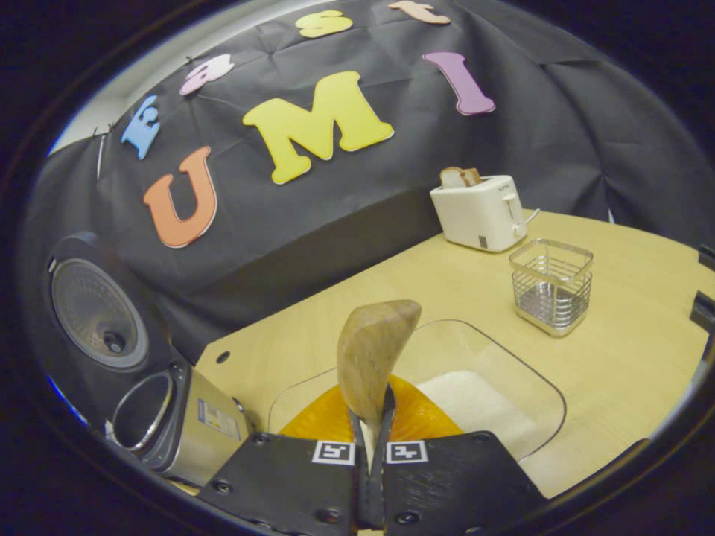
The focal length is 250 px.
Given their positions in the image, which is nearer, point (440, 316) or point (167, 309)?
point (440, 316)

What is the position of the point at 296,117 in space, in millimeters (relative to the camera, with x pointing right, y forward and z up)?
(-180, 572, 499)

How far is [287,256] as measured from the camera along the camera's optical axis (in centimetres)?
70.6

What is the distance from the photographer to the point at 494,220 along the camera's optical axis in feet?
1.497

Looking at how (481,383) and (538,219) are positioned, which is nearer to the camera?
(481,383)

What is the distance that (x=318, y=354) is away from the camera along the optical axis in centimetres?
41.7

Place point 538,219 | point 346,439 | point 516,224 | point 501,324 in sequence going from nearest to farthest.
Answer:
point 346,439, point 501,324, point 516,224, point 538,219

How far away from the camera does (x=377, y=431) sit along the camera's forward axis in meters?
0.083

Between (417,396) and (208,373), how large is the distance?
632 mm

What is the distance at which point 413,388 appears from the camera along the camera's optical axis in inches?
4.49

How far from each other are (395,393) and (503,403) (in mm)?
177

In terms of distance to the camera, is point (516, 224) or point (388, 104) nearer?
point (516, 224)

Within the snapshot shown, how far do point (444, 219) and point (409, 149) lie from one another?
0.257 meters

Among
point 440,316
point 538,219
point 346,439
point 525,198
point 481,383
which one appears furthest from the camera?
point 525,198

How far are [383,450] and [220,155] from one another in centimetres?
83.0

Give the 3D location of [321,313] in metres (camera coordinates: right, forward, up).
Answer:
(-0.087, 0.579, -0.123)

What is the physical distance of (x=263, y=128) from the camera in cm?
57.5

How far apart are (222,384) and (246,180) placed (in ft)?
2.017

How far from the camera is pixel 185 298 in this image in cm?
71.8

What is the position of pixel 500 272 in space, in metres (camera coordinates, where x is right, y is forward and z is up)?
(0.281, 0.425, -0.003)

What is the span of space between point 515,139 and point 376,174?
51.7cm

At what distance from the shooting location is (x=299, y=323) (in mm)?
574

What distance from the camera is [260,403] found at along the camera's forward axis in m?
0.325
